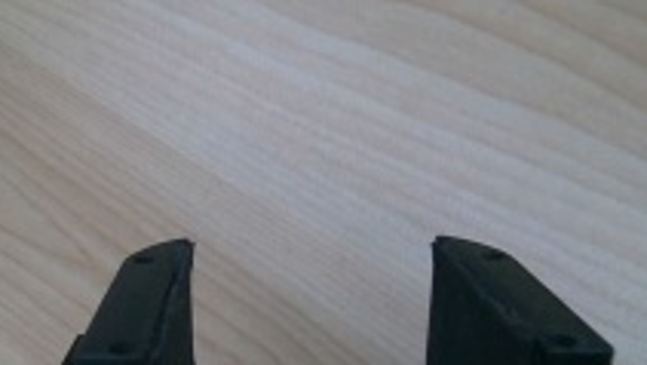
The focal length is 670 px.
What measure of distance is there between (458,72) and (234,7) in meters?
0.068

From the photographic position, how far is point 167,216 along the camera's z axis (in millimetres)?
172

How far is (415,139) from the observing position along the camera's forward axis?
182 millimetres

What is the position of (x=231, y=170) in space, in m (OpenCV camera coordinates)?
(-0.025, -0.003, 0.178)

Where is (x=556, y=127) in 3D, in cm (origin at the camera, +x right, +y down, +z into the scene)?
(6.1, -1.4, 18.4)

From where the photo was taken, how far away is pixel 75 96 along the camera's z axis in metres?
0.189

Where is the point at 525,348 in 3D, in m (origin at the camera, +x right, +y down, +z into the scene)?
(0.022, 0.018, 0.073)

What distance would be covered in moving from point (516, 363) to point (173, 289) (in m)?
0.043

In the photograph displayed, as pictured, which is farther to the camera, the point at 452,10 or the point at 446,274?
the point at 452,10

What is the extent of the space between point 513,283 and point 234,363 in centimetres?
8.6

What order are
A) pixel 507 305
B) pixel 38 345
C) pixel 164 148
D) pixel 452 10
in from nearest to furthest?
pixel 507 305
pixel 38 345
pixel 164 148
pixel 452 10

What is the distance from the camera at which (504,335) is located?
0.078 metres

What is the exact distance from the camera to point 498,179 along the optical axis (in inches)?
6.96

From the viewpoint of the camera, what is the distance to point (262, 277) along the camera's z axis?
0.164 meters

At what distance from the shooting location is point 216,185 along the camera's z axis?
17.6 centimetres

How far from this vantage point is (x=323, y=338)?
0.157m

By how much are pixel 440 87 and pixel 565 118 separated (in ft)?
0.110

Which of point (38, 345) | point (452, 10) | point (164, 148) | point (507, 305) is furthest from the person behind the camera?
point (452, 10)

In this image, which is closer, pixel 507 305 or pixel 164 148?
pixel 507 305

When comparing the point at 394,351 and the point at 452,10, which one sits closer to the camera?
the point at 394,351

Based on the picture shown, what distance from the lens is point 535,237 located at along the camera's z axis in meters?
0.170
